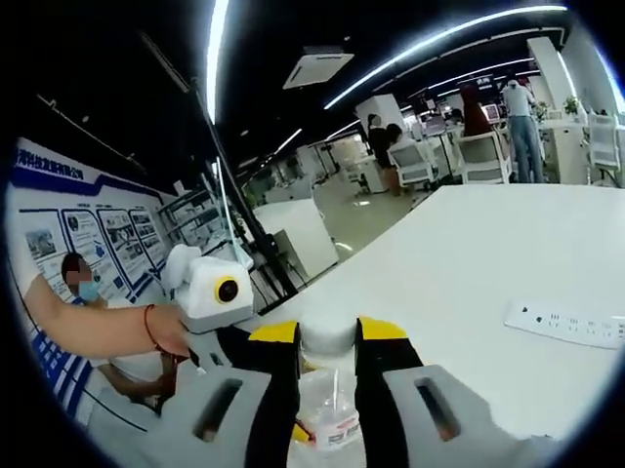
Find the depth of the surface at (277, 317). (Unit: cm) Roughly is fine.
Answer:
46 centimeters
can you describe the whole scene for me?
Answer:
it's an office with a dark ceiling, long strip lights, and several people around desks and chairs at the back. on the left, someone in a blue face mask sits near a wall of posters, and an arm with a red wristband reaches in by a white device. a gripper is in front, beside a big white tabletop with a white strip lying on it.
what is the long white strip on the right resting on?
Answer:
the white tabletop
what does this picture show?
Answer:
a fisheye view from a gripper with yellow-tipped jaws, next to a white table in an office with people in the background.
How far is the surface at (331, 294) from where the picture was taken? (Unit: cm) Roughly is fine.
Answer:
47 centimeters
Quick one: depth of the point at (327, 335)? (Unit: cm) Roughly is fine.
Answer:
10 centimeters
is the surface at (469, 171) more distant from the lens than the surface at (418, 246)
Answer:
Yes
